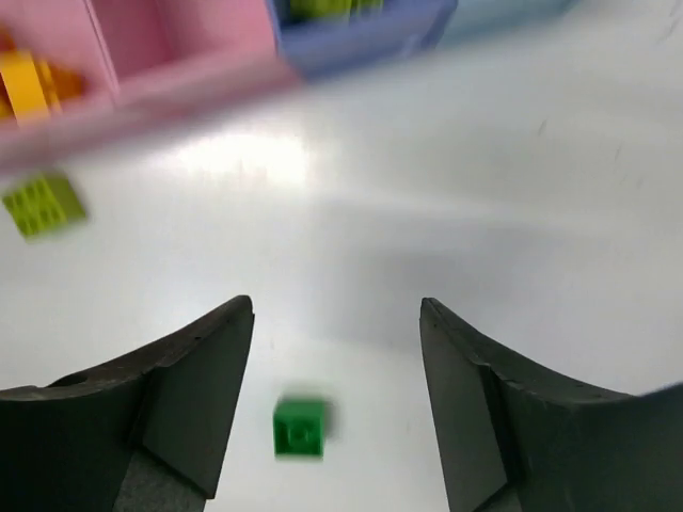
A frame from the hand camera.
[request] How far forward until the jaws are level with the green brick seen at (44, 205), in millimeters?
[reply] Roughly 95 millimeters
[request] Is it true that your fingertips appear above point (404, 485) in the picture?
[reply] Yes
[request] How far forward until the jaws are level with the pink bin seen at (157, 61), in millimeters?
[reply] Roughly 136 millimeters
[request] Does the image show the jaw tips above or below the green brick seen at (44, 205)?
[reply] Below
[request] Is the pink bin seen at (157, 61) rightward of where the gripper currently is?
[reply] No
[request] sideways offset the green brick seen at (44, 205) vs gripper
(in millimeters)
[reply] 175 millimeters left
